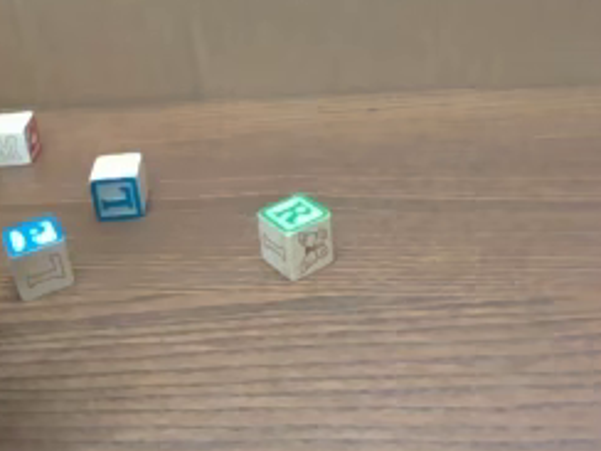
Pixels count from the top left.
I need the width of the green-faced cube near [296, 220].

Approximately 3.5 cm.

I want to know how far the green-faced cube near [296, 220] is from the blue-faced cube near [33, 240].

Approximately 14.3 cm.

